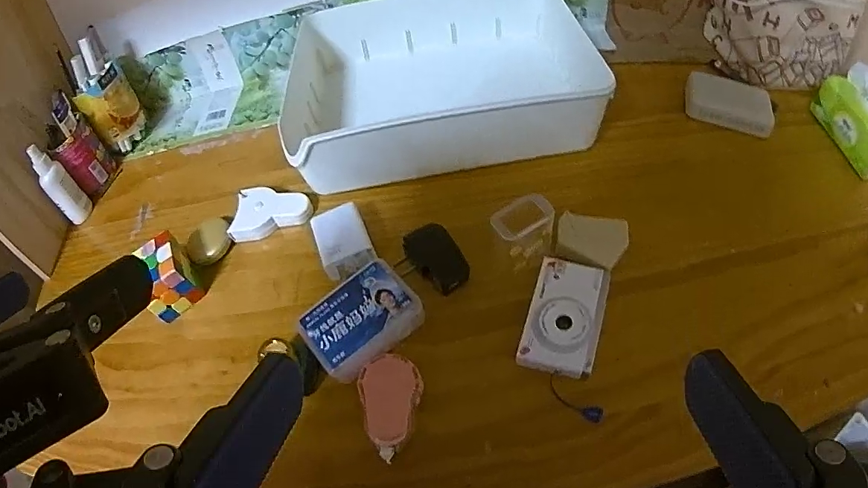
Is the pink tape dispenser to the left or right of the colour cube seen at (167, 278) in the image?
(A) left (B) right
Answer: B
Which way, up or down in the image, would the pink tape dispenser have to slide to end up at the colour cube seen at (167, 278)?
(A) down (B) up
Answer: B
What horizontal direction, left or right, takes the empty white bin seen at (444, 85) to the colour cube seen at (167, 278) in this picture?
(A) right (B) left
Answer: B
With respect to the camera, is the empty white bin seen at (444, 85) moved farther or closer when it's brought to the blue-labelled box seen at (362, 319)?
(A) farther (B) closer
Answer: B
